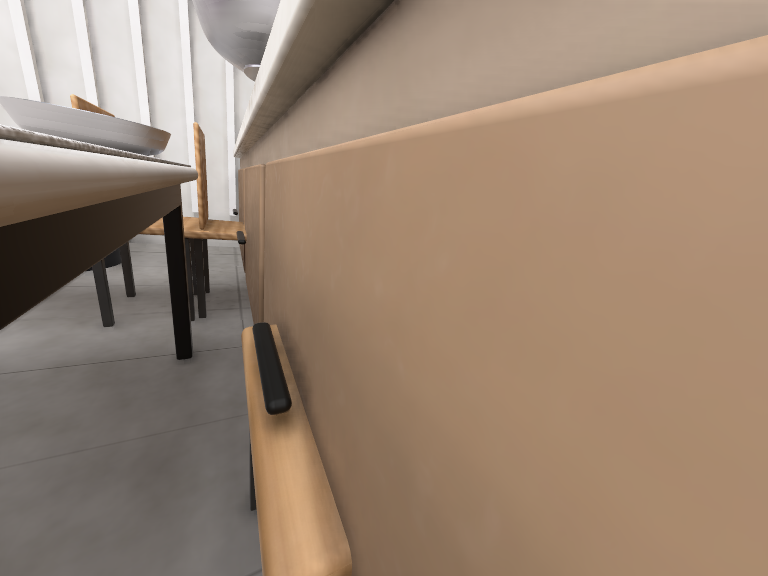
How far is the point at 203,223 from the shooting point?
4.455 feet

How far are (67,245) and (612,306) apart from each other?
1.426ft

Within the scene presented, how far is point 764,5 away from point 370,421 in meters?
0.224

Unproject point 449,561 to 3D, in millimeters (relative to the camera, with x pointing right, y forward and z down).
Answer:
(29, 124, 122)

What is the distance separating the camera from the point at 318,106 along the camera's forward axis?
366 millimetres

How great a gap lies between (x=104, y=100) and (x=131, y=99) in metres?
0.181

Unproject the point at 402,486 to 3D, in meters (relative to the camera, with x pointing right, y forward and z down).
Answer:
(0.010, 0.158, 0.112)

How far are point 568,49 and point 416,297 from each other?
111mm

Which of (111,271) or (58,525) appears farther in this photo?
(111,271)

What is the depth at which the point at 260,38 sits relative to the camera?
47.7cm

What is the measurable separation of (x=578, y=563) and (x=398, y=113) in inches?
9.37

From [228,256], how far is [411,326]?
117.77 inches

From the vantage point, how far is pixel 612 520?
0.070 metres

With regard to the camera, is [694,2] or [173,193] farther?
[173,193]

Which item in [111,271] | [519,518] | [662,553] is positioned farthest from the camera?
[111,271]

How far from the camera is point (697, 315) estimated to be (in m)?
0.057

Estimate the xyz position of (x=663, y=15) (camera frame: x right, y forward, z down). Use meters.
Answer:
(0.078, 0.078, -0.076)

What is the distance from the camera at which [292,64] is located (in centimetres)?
34.9

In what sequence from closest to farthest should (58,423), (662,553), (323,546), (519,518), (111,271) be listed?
(662,553) → (519,518) → (323,546) → (58,423) → (111,271)

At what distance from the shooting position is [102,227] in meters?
0.361

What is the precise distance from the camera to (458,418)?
117 mm

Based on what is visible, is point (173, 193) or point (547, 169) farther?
point (173, 193)

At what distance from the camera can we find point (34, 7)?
1.976m
